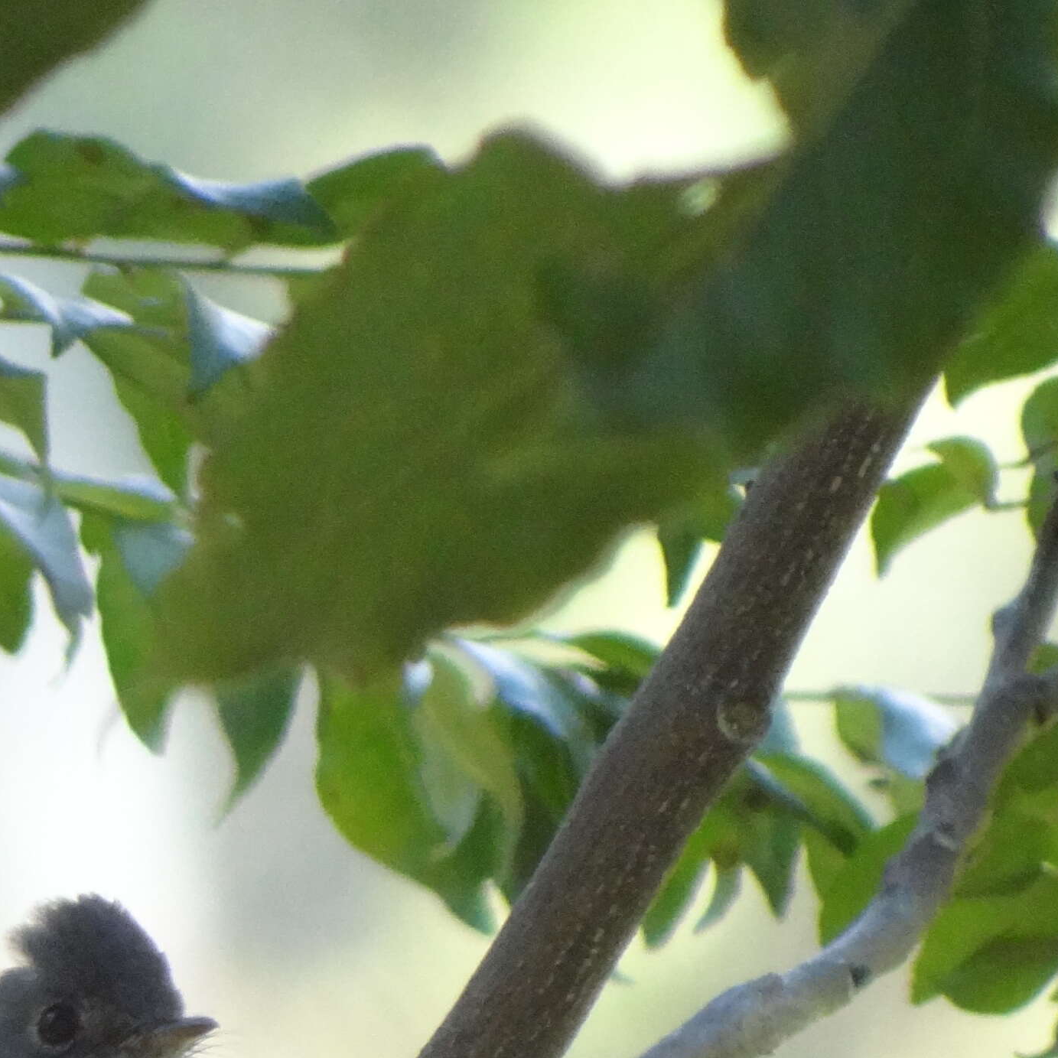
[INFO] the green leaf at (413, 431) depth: 15 inches.
